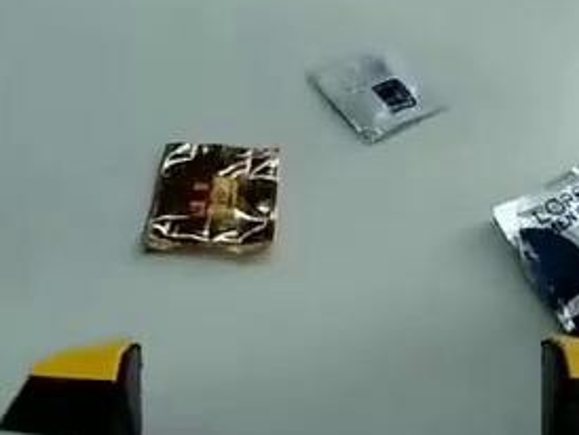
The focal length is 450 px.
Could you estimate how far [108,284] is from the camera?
19.8 centimetres

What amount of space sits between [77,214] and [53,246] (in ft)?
0.07

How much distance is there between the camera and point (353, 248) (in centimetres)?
20.7

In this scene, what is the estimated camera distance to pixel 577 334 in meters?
0.18

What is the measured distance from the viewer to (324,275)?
0.20 meters

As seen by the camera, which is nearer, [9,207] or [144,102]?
[9,207]

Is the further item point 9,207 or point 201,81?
point 201,81

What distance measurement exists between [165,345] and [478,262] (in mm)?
148

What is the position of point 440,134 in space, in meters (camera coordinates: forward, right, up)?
(0.240, 0.086, 0.046)

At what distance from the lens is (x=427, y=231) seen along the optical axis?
21.0 centimetres

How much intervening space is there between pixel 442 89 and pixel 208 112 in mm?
144

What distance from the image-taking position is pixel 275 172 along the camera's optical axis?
8.92 inches

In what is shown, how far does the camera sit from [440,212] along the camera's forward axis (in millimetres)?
215

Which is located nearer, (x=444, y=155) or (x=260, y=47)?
(x=444, y=155)

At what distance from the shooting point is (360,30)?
0.935ft

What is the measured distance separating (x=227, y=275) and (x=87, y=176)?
98 millimetres

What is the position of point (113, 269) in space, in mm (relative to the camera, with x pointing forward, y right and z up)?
(201, -84, -27)

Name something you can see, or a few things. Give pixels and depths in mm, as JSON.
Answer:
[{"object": "gold sachet", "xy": [216, 199], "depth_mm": 217}, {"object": "small silver sachet", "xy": [379, 93], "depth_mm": 252}]
